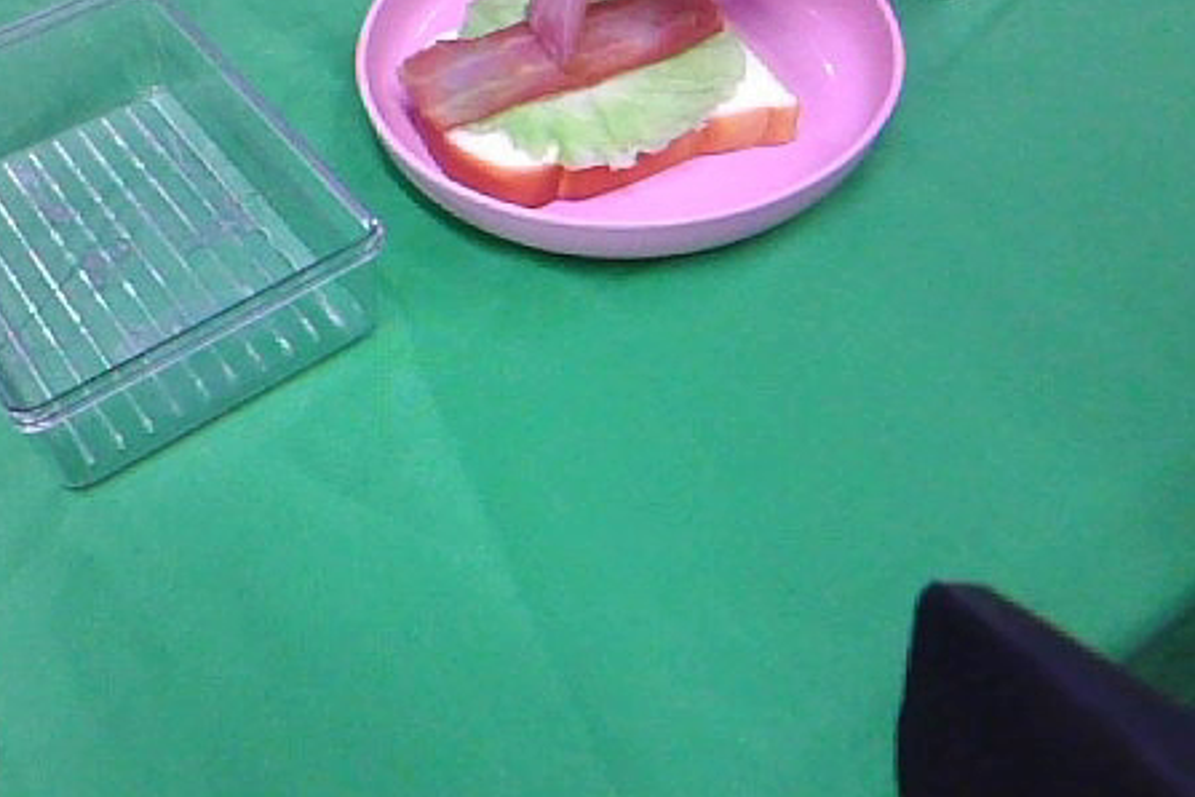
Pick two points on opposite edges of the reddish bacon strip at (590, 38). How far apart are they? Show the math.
Physical size ~ 12.7 cm
Endpoints: (409, 95), (713, 1)
Size in pixels = sqrt((713 - 409)**2 + (95 - 1)**2) = 318 px
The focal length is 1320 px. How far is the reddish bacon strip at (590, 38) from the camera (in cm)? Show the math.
Distance = focal length * physical size / size in pixels = 1320 * 12.7 / 318 = 52.7 cm
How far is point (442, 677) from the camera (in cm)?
38.5
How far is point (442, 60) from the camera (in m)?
0.521
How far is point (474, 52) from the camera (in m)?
0.520
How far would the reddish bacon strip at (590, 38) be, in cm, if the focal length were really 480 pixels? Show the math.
Distance = focal length * physical size / size in pixels = 480 * 12.7 / 318 = 19.2 cm
